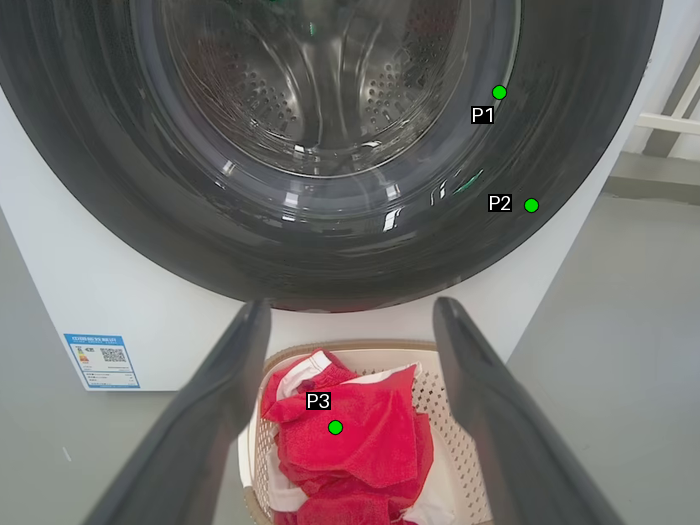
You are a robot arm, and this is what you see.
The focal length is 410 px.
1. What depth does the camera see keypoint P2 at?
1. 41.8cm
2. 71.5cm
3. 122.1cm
1
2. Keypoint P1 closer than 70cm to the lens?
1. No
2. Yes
2
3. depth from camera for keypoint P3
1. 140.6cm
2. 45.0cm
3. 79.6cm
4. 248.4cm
2
